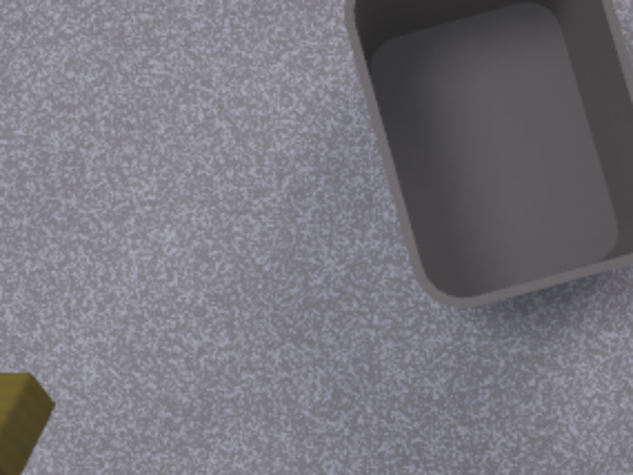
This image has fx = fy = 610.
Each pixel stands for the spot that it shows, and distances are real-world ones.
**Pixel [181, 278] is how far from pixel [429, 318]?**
about 8.7 centimeters

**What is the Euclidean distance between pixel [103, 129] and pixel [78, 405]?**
about 9.5 centimeters

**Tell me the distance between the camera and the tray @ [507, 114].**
about 20.2 centimeters

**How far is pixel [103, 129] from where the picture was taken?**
about 23.3 centimeters

